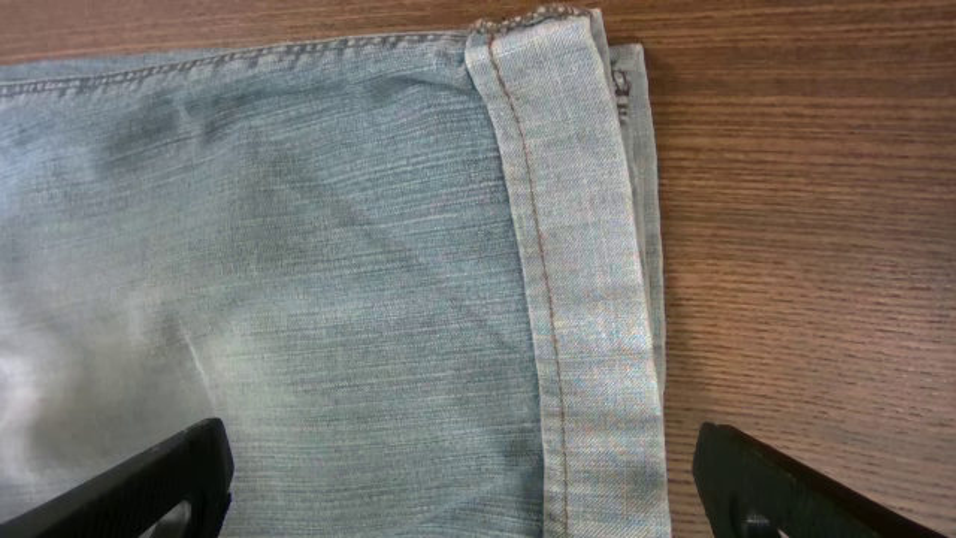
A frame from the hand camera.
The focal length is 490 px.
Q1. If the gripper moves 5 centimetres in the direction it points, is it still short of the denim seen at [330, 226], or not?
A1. yes

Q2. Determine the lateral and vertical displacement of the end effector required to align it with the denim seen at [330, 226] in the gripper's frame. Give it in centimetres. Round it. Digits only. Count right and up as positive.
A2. (-5, 1)

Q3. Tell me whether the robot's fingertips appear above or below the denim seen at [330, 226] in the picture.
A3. below

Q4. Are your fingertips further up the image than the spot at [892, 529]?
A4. yes

